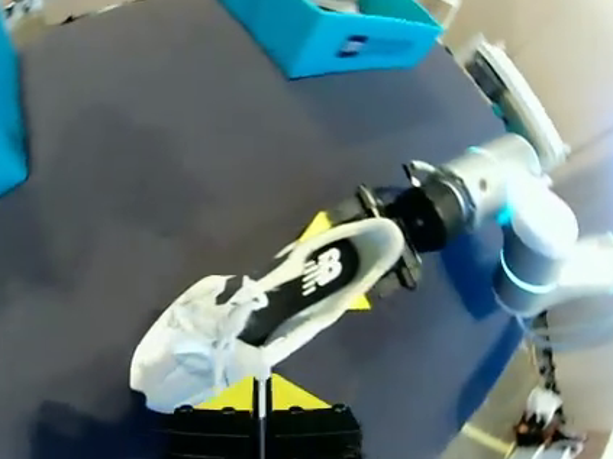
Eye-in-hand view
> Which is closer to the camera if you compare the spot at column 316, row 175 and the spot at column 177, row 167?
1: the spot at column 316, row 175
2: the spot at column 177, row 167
2: the spot at column 177, row 167
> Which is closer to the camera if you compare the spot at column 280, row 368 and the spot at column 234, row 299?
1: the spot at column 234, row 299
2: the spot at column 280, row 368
1: the spot at column 234, row 299
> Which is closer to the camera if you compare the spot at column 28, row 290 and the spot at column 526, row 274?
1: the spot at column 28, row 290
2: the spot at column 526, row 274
1: the spot at column 28, row 290
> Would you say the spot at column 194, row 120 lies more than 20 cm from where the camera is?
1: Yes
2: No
1: Yes
